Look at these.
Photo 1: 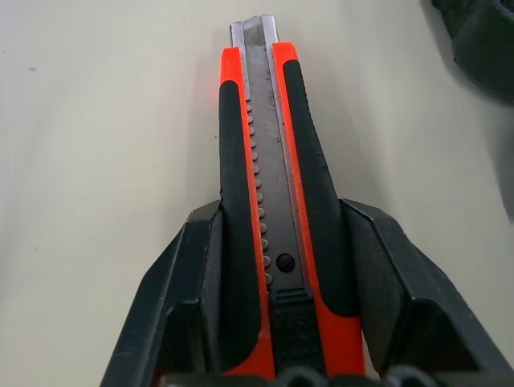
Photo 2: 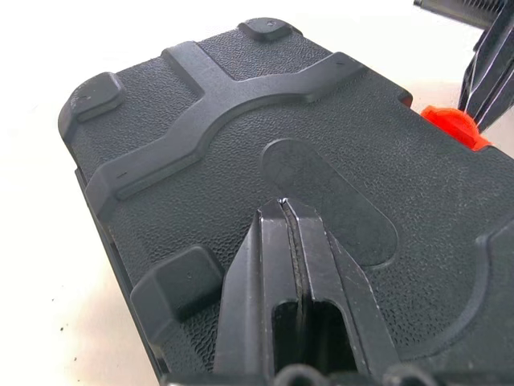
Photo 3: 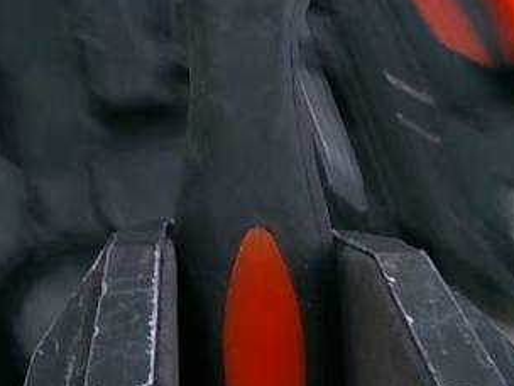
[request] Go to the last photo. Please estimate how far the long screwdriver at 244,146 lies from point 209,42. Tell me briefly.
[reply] I'd say 1.6 cm.
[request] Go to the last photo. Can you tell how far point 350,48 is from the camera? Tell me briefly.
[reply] The depth is 20.6 cm.
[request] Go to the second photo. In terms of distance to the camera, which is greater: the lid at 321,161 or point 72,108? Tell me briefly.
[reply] Point 72,108, by depth.
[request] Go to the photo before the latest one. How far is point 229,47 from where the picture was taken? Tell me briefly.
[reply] Around 16.1 cm.
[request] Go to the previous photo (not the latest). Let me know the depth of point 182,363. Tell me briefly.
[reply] 8.7 cm from the camera.
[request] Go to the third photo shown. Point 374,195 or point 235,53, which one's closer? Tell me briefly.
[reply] Going with point 235,53.
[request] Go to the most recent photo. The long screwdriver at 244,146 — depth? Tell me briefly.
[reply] It's about 8.4 cm away.
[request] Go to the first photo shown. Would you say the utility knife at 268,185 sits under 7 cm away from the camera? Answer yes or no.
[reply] no
